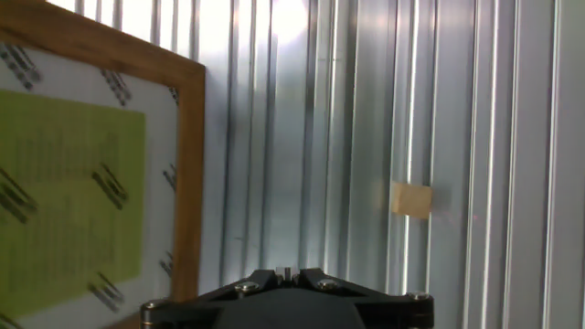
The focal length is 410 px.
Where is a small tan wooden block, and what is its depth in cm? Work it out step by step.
Pixel: (411, 196)
Endpoints: (392, 198), (431, 203)
Size in the image = √((431 - 392)² + (203 - 198)²) = 39 px
Physical size ≈ 3.6 cm
Distance = focal length · physical size / size in the image = 410 · 3.6 / 39 = 37.8 cm
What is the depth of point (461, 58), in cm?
41.4
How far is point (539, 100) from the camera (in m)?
0.411
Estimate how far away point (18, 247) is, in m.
0.251
